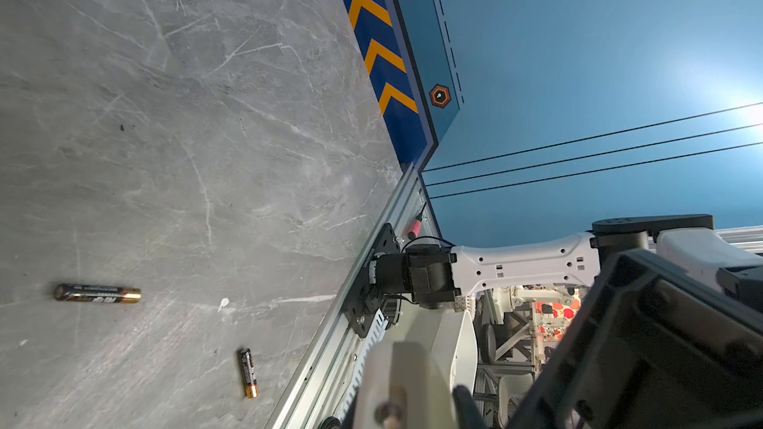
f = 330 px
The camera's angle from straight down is 62 degrees.
